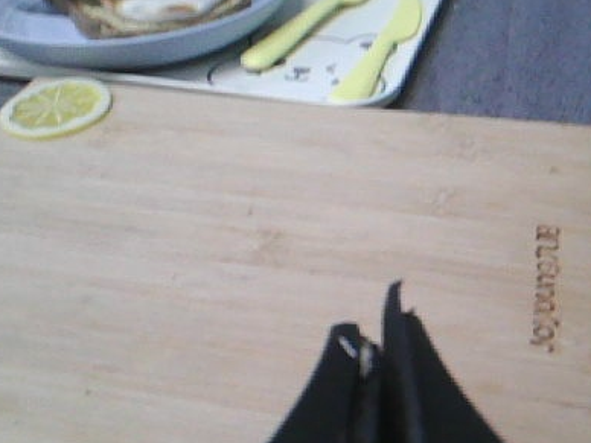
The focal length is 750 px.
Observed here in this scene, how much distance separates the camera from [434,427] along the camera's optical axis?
0.082 meters

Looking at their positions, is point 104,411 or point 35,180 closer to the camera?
point 104,411

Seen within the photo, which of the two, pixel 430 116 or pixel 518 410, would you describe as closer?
pixel 518 410

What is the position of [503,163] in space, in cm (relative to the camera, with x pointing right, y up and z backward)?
(10.1, 2.8, -35.8)

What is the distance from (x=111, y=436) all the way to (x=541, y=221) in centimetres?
19.2

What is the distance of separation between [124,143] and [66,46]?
9.2 cm

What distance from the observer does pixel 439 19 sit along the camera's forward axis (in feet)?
1.728

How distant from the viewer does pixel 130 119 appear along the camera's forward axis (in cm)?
41.5

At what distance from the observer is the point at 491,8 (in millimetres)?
534

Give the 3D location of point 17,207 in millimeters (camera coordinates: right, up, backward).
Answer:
(-128, 7, -362)

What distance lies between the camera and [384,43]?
487mm

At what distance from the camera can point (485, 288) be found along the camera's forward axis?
29.6cm

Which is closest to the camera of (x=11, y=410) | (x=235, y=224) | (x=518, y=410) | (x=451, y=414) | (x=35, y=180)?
(x=451, y=414)

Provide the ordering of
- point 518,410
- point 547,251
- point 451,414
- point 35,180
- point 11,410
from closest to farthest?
1. point 451,414
2. point 518,410
3. point 11,410
4. point 547,251
5. point 35,180

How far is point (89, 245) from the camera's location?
33.8 centimetres

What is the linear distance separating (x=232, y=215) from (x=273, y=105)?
0.095 m

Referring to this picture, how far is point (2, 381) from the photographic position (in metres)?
0.285

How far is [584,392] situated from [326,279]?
10.7 centimetres

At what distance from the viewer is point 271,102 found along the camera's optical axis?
0.419 meters

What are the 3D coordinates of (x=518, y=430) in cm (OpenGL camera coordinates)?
(7.3, -6.8, -24.7)

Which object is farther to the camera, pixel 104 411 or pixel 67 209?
pixel 67 209

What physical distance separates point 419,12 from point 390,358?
456 millimetres

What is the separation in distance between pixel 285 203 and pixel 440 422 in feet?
0.880
